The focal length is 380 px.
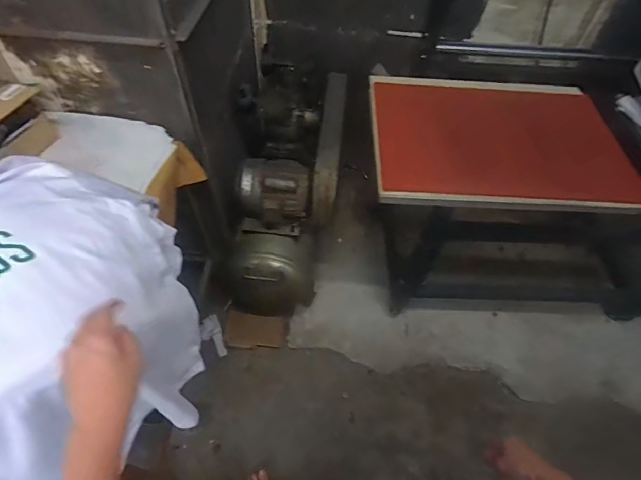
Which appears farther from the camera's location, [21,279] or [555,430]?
[555,430]

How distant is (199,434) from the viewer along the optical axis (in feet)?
4.040

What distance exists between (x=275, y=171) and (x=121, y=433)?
0.862 metres

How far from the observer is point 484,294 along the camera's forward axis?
60.47 inches

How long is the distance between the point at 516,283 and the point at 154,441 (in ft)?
4.760

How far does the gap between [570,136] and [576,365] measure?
0.884m

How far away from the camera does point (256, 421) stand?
1.282 metres

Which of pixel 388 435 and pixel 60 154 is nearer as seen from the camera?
pixel 60 154

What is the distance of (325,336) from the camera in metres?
1.419

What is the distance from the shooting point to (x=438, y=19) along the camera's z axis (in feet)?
3.433

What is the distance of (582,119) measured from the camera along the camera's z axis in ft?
3.219

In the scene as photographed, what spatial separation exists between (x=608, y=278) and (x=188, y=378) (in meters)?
1.573

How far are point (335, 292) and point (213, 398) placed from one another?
22.67 inches

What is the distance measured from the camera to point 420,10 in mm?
1355

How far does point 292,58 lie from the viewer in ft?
4.755

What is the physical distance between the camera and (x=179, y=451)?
3.859ft

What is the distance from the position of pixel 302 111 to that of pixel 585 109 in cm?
83.1

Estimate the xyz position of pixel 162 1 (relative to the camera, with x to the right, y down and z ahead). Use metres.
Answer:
(-0.309, -0.465, 0.738)

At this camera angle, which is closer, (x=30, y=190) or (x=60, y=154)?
(x=30, y=190)

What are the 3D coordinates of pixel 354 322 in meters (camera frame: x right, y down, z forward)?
(0.129, 0.314, 1.449)

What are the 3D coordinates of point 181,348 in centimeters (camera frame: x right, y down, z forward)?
(-27.3, 21.2, 74.2)

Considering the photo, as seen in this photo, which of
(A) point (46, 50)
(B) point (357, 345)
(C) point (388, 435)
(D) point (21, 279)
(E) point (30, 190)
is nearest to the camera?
(D) point (21, 279)

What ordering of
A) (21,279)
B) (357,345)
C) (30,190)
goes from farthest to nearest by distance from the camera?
1. (357,345)
2. (30,190)
3. (21,279)
